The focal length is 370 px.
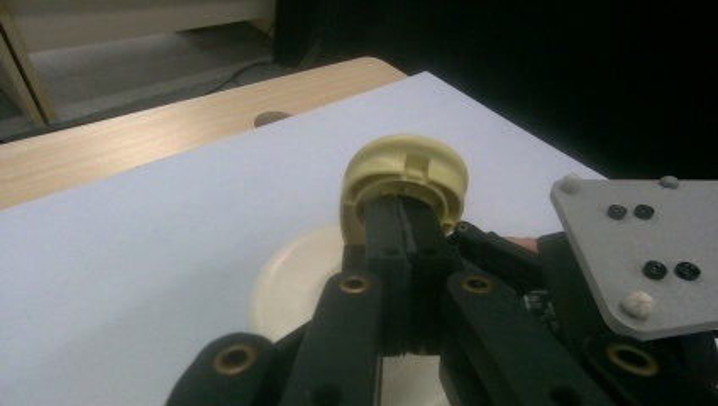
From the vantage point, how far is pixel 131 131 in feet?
1.151

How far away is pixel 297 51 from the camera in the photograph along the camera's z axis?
1.385 meters

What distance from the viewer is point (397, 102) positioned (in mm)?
452

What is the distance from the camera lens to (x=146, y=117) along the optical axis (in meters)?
0.369

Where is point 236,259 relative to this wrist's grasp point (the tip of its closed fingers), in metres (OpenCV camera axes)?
(-0.094, 0.031, 0.140)

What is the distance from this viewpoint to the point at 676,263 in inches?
3.49

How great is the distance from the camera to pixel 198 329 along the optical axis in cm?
21.6

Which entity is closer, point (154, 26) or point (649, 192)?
point (649, 192)

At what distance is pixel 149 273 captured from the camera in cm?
23.3

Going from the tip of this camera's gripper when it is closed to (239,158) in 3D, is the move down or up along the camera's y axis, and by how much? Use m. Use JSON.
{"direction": "up", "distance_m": 0.047}

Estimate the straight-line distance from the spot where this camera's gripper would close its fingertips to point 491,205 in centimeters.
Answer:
26.7

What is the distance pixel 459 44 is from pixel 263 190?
0.622 metres

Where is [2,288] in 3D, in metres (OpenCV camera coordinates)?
(-0.203, 0.049, 0.209)

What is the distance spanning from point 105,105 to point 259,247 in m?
1.446

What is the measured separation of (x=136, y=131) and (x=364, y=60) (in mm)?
346

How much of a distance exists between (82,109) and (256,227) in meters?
1.428

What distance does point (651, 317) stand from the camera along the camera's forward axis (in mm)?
78

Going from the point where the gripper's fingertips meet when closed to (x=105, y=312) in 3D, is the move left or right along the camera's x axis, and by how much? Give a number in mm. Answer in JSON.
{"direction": "left", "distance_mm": 156}

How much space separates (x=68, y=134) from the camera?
1.087 feet

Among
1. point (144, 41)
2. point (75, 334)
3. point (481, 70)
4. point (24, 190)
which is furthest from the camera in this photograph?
point (144, 41)

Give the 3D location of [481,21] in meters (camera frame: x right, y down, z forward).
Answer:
(0.234, -0.349, 0.698)

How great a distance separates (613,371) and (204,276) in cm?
23.3

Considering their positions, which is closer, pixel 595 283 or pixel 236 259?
pixel 595 283

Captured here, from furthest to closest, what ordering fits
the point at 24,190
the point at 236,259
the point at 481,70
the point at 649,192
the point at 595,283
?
the point at 481,70 → the point at 24,190 → the point at 236,259 → the point at 649,192 → the point at 595,283

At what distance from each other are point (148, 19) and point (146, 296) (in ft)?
4.571

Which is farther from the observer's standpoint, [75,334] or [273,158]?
[273,158]

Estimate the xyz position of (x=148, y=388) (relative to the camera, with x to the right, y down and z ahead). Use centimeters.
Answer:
(-11.0, 9.7, 19.0)
